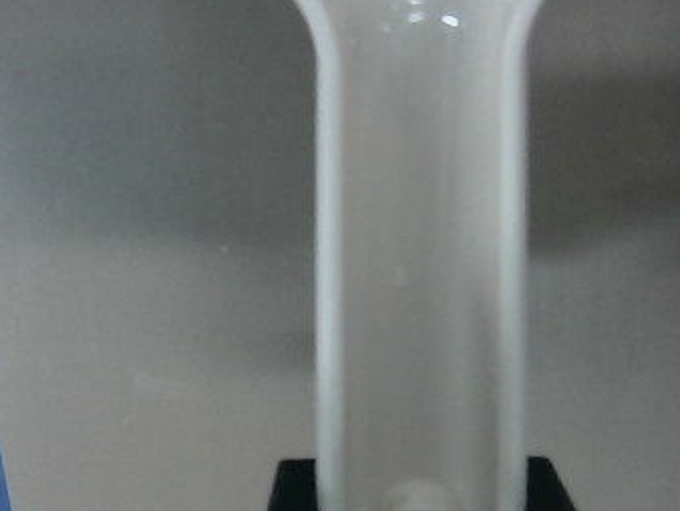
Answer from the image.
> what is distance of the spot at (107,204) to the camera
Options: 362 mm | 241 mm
241 mm
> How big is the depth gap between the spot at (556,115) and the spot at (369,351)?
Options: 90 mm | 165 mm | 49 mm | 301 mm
49 mm
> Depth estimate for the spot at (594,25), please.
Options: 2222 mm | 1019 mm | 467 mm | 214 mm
214 mm
